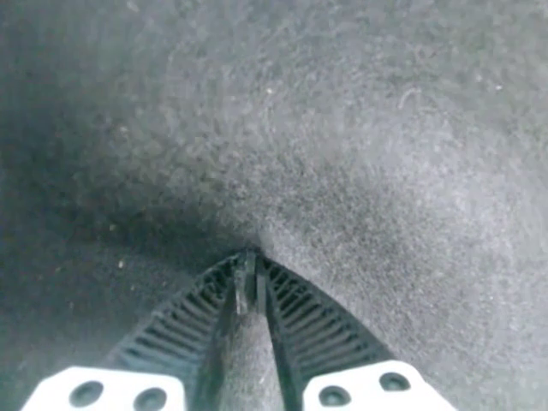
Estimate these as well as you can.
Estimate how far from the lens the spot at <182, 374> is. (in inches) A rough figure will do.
4in

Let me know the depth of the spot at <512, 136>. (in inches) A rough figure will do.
5in

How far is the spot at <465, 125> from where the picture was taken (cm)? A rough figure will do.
13cm

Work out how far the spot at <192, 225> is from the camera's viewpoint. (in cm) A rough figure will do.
13cm

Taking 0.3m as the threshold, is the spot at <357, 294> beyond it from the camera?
No

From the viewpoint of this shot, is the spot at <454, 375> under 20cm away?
Yes

